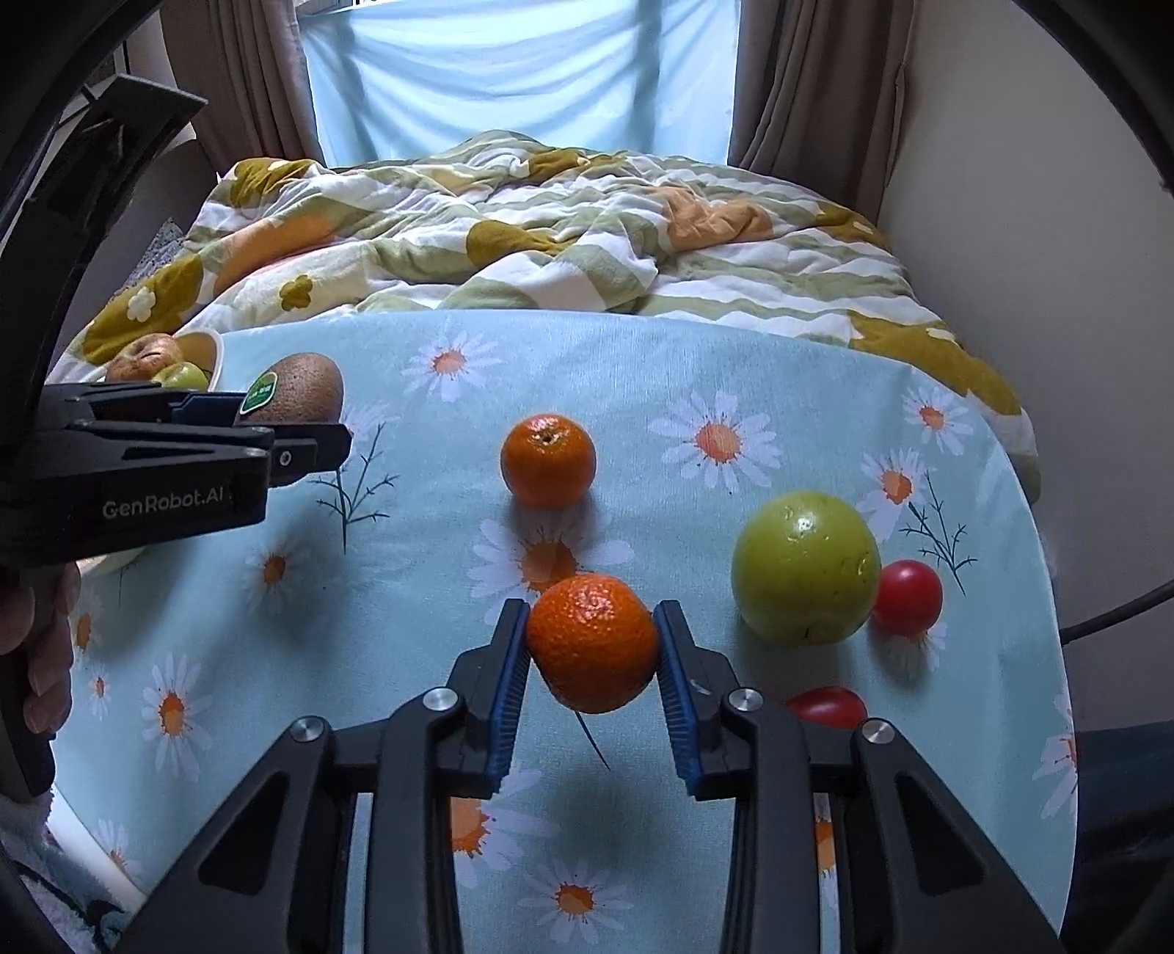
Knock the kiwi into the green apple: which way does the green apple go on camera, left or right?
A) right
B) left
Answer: A) right
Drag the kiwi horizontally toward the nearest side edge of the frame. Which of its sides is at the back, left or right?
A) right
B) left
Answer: A) right
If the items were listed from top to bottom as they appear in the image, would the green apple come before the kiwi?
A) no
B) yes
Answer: A) no
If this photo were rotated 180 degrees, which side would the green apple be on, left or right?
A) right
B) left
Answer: B) left
